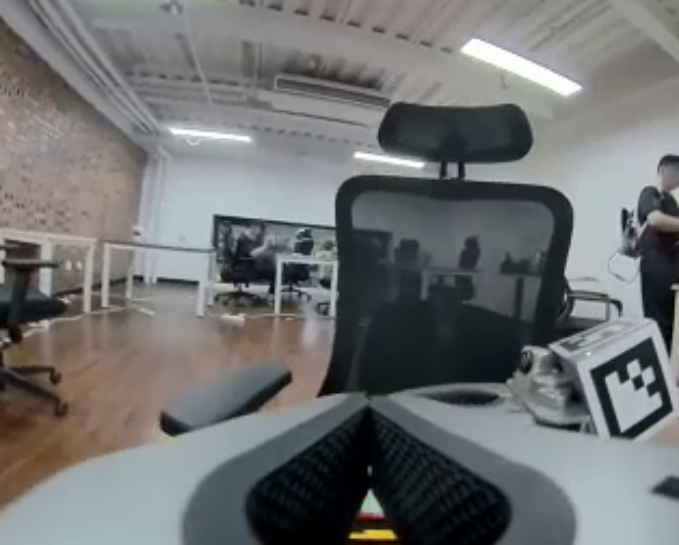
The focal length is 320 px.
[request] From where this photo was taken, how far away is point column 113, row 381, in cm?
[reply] Roughly 166.6 centimetres from the viewpoint.
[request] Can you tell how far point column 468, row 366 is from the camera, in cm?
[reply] The depth is 67.2 centimetres.
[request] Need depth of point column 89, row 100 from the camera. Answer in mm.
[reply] It's roughly 3058 millimetres from the lens.
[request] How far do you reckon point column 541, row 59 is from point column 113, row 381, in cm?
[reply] approx 446.0 centimetres
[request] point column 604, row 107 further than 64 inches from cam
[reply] Yes.
